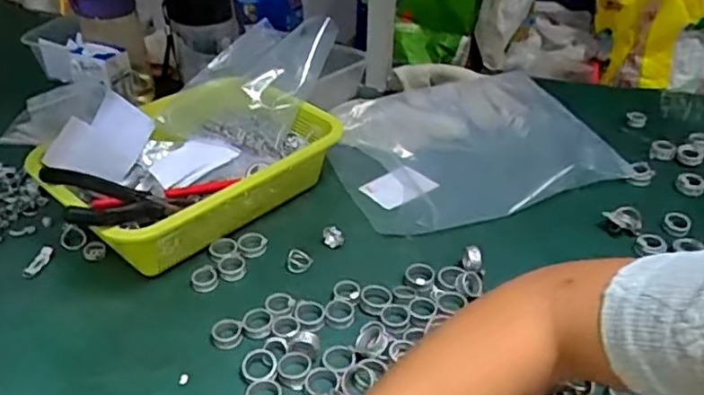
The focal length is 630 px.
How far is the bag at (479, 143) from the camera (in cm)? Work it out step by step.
Endpoints: (338, 176), (595, 132)
Real size ~ 30.5 cm
Apparent size = sqrt((595 - 338)**2 + (176 - 132)**2) = 261 px
Depth = focal length * real size / apparent size = 630 * 30.5 / 261 = 73.6 cm
